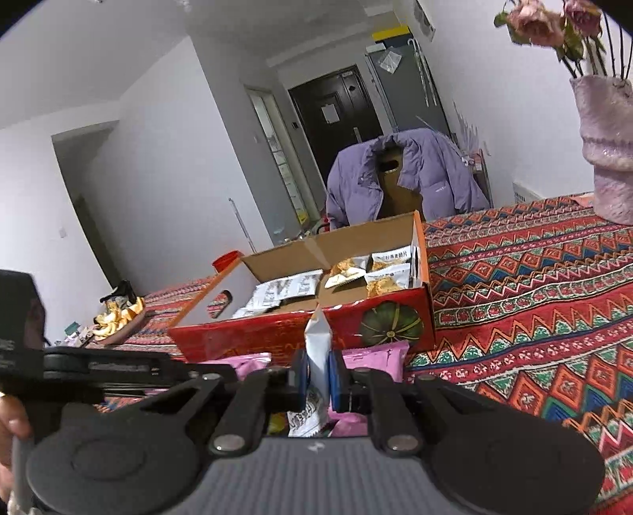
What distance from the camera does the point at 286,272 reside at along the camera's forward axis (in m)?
0.516

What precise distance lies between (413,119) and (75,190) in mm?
4700

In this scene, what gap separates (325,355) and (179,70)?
10.803ft

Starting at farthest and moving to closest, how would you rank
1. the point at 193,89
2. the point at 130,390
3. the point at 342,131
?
the point at 342,131 > the point at 193,89 > the point at 130,390

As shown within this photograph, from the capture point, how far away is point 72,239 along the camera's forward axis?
208.6cm

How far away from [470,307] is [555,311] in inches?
3.72

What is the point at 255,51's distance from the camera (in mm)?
3371

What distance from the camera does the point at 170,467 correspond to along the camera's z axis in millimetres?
40

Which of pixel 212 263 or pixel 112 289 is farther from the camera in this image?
pixel 212 263

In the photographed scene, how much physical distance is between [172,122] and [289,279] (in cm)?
297.5

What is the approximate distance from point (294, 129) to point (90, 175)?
122.78 inches

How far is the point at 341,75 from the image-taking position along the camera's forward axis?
12.861ft

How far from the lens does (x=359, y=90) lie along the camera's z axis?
13.029ft

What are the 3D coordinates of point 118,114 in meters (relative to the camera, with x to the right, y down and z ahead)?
(-2.395, -1.818, 2.693)

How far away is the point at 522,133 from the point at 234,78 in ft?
10.112

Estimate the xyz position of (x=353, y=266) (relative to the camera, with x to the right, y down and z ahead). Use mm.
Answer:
(52, 13, 420)

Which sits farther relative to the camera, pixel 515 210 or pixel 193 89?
pixel 193 89

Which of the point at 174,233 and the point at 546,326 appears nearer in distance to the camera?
the point at 546,326

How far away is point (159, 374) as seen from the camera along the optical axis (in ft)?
0.439

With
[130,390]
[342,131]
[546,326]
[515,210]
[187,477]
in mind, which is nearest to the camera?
[187,477]

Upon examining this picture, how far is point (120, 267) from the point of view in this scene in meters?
3.747

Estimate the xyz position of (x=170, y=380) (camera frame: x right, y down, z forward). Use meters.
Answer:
(-0.081, 0.066, 0.139)

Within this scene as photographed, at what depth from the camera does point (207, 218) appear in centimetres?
299.8
